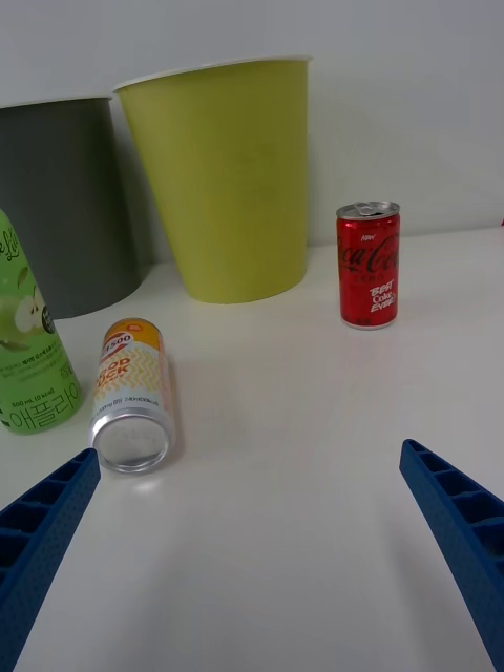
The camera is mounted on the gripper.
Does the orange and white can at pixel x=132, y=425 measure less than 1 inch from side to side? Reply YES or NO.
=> NO
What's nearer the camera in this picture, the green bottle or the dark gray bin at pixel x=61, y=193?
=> the green bottle
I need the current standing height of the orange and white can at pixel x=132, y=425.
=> 2.1 inches
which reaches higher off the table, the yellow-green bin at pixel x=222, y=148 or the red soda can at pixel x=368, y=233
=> the yellow-green bin
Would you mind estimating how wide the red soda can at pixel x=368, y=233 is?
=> 1.9 inches
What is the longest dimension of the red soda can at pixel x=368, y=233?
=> 4.4 inches
